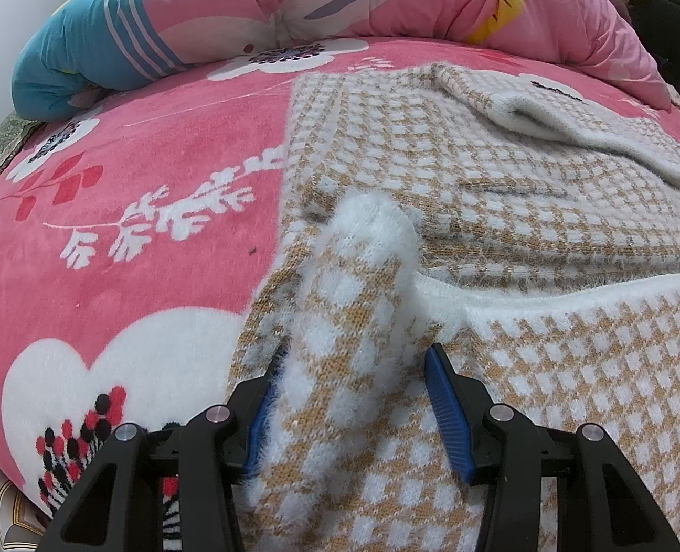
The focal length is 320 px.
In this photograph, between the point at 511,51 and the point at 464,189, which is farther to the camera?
the point at 511,51

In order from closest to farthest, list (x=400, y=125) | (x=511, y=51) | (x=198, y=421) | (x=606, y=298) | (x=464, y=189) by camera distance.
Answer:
(x=198, y=421) → (x=606, y=298) → (x=464, y=189) → (x=400, y=125) → (x=511, y=51)

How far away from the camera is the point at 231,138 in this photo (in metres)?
0.23

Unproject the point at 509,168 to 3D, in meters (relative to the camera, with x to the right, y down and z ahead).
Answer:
(0.089, -0.058, 0.147)

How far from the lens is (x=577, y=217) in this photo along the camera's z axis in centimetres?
12.0

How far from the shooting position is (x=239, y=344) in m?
0.11

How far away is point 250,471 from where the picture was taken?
2.55 inches

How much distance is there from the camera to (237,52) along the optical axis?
0.44 m

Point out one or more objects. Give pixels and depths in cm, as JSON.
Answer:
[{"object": "fuzzy tan-and-white checked sweater", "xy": [541, 193], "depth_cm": 13.9}, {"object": "pink-and-blue duvet", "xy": [304, 2], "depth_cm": 37.2}, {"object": "pink floral bedspread", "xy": [121, 234], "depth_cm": 17.4}]

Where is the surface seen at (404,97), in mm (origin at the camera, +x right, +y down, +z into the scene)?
(38, -111, 175)

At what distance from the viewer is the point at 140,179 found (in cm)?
21.2

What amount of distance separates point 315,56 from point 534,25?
0.41 meters

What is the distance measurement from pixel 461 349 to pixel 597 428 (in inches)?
2.22

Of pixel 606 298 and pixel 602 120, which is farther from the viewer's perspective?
pixel 602 120

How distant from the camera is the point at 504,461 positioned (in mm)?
56

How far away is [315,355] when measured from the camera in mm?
82

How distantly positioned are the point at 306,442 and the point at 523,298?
0.10 m

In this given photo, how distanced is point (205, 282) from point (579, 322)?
0.17 metres
